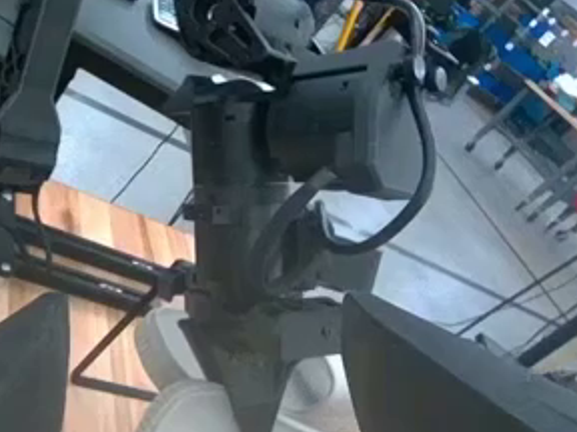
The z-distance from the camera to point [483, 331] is 3.73 m.
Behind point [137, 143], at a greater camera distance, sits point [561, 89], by 2.70 m.
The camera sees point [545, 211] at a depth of 5.65 m.
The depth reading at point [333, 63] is 0.34 m.
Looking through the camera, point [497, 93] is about 5.84 m away.
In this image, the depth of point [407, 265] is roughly 3.83 m.
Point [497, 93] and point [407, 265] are 2.62 m apart.
